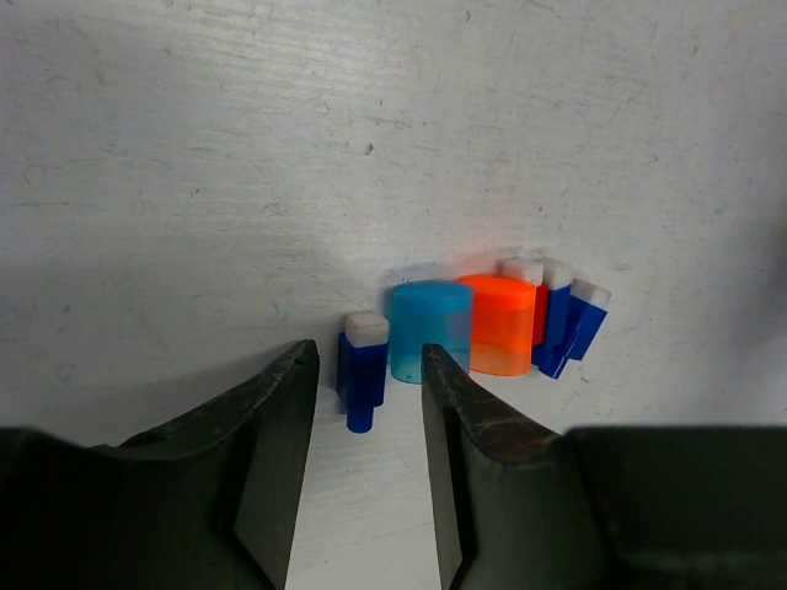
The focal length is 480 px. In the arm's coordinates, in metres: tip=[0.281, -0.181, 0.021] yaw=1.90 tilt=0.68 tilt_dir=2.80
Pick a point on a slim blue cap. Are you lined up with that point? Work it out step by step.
Slim blue cap: at (364, 375)
Going straight down, the gripper lands at: (366, 353)
Gap right in the picture ≈ -0.001 m
Gap up in the picture ≈ -0.007 m
Picture right, in the arm's axes = (cos(yaw), sin(yaw)) = (cos(1.90), sin(1.90)) = (-0.323, 0.946)
Picture up, in the arm's axes = (-sin(yaw), cos(yaw)) = (-0.946, -0.323)
Move = gap right × picture right + gap up × picture up = -0.001 × (-0.323, 0.946) + (-0.007) × (-0.946, -0.323) = (0.007, 0.001) m
New position = tip + move = (0.281, -0.181) + (0.007, 0.001) = (0.288, -0.180) m
Length of the move = √(0.007² + 0.001²) = 0.007 m
Lined up (within 0.02 m)? 0.007 < 0.02, so yes
